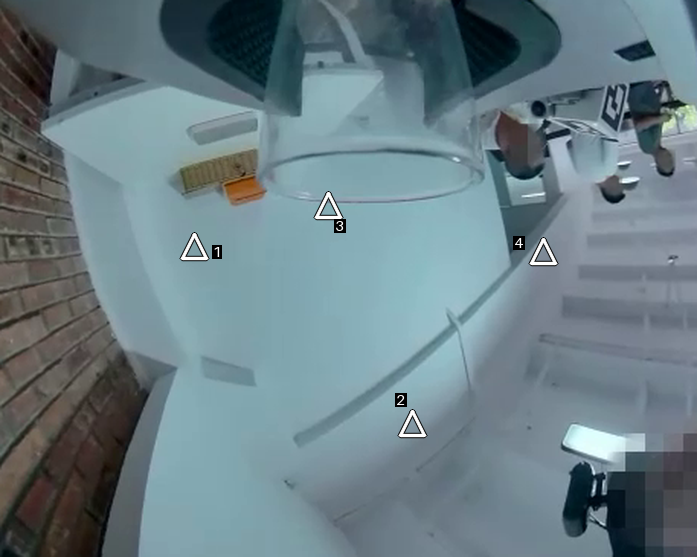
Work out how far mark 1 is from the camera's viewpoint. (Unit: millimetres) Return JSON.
{"value_mm": 774}

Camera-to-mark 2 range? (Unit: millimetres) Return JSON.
{"value_mm": 1346}

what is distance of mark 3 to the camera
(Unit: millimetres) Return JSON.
{"value_mm": 993}

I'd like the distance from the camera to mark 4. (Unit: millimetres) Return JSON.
{"value_mm": 2077}

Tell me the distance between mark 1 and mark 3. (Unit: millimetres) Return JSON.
{"value_mm": 579}

